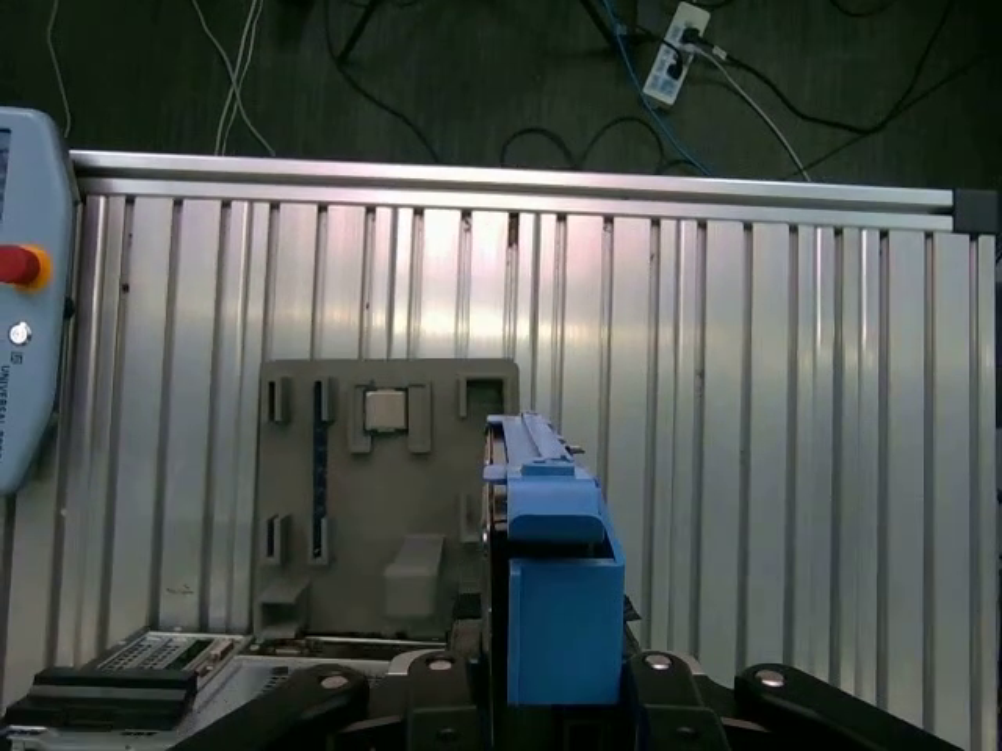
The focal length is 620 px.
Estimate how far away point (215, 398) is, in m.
0.508
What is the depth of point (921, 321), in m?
0.529
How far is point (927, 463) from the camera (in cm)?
52.3
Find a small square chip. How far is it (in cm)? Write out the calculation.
Pixel: (387, 410)
Edge pixels: (386, 390), (386, 432)
Apparent span = 432 - 390 = 42 px
True span: about 3.3 cm
Depth = focal length * true span / apparent span = 620 * 3.3 / 42 = 48.7 cm
